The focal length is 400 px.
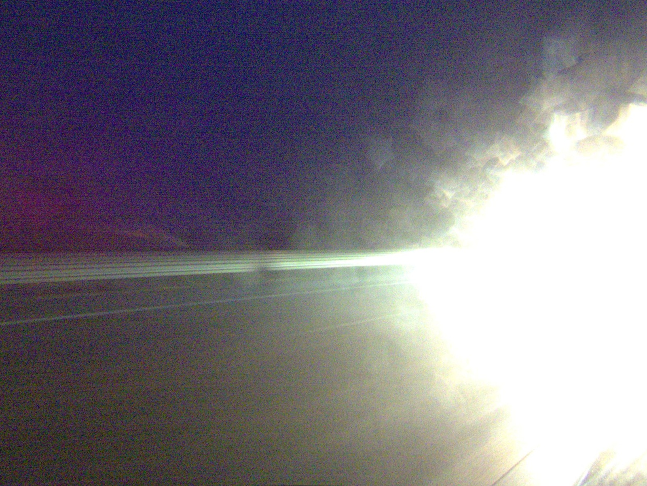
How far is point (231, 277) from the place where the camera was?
15.3 metres

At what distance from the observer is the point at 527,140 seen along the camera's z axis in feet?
8.07

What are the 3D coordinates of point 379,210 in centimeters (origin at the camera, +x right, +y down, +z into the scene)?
(16, -9, 120)

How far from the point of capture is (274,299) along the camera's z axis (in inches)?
404

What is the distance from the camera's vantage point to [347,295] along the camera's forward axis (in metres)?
11.0

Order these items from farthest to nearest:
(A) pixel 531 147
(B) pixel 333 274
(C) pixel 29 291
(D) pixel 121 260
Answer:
1. (B) pixel 333 274
2. (D) pixel 121 260
3. (C) pixel 29 291
4. (A) pixel 531 147

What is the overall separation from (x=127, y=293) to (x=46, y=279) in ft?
6.59

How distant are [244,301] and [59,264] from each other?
5141 millimetres

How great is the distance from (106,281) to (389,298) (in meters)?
7.85

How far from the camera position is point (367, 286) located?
12725 millimetres

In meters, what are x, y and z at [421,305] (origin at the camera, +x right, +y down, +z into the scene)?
(2.26, 1.39, 9.52)

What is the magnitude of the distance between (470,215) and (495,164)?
51cm

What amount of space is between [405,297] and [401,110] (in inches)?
389

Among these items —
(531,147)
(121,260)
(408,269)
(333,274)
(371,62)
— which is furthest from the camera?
(408,269)

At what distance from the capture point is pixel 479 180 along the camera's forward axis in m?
2.83

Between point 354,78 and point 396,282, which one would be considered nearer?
point 354,78

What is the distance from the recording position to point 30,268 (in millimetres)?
9730

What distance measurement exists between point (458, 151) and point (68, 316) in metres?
10.9

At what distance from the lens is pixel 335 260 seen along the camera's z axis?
17338mm

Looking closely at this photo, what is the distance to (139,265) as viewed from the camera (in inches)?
457

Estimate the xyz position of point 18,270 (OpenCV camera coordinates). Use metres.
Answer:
(-7.60, 0.66, 9.60)

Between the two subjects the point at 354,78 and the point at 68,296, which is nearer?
the point at 354,78

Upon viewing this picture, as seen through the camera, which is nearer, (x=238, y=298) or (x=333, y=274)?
(x=238, y=298)
